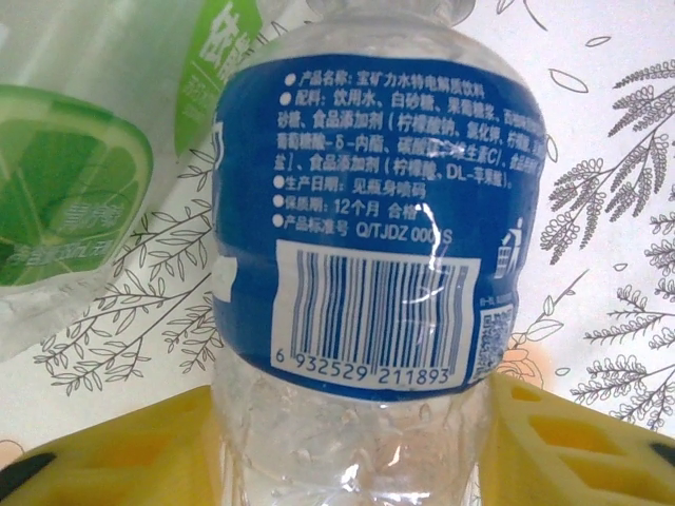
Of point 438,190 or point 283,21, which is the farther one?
point 283,21

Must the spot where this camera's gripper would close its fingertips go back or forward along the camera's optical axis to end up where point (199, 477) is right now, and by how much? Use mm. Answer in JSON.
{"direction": "back", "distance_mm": 19}

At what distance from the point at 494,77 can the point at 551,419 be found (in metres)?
0.06

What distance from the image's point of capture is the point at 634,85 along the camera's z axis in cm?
12.0

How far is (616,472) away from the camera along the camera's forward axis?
0.06 metres

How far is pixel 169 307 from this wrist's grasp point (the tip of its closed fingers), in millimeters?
63

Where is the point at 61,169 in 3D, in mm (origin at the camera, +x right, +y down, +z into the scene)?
(-46, -14, 67)

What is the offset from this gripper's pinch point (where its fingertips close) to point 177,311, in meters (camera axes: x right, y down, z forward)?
(-0.051, -0.017, 0.029)

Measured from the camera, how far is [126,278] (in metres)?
0.12

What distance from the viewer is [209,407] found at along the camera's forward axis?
81 mm

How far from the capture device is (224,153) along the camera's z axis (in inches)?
2.71

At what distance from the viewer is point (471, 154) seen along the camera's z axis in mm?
63

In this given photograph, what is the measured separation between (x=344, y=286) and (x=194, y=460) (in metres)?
0.04

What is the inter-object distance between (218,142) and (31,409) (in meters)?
0.11

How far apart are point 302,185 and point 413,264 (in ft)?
0.07

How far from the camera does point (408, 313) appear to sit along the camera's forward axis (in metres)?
0.06

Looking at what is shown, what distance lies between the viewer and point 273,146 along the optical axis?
6.2cm

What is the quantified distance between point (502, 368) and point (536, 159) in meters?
0.08

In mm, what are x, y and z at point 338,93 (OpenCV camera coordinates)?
(0, -24, 61)

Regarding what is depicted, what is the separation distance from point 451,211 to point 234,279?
36mm

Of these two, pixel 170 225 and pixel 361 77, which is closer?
pixel 361 77

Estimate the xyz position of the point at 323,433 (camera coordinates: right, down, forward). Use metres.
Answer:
(-0.003, 0.034, 0.076)

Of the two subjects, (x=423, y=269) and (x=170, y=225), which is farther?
(x=170, y=225)

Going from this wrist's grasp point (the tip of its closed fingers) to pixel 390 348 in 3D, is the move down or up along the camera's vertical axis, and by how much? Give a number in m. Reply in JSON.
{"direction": "up", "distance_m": 0.020}

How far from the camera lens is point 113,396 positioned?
126 millimetres
